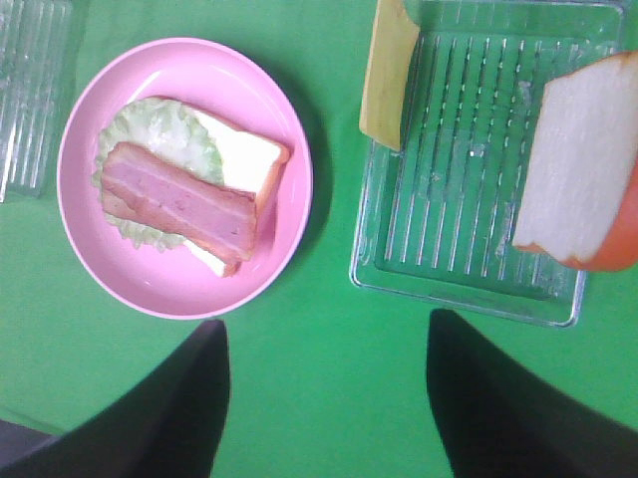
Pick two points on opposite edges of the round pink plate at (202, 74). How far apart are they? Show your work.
Physical size ≈ 20.6 cm
Opposite edges: (184, 38), (184, 318)
Size in pixels = 318 − 38 = 280 px
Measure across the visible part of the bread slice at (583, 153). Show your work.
Physical size ≈ 9.9 cm
Opposite edges: (561, 261), (603, 59)
Size in pixels = √((603 − 561)² + (261 − 59)²) = 206 px
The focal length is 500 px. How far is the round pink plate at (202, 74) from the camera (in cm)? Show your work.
Depth = focal length × physical size / size in pixels = 500 × 20.6 / 280 = 36.8 cm
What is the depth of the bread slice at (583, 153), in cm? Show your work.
Depth = focal length × physical size / size in pixels = 500 × 9.9 / 206 = 24.0 cm
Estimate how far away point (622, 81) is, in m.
0.22
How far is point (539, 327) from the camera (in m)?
0.33
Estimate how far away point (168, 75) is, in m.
0.39
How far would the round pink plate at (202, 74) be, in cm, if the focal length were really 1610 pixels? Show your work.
Depth = focal length × physical size / size in pixels = 1610 × 20.6 / 280 = 118.5 cm
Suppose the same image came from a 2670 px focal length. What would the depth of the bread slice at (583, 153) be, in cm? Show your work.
Depth = focal length × physical size / size in pixels = 2670 × 9.9 / 206 = 128.3 cm
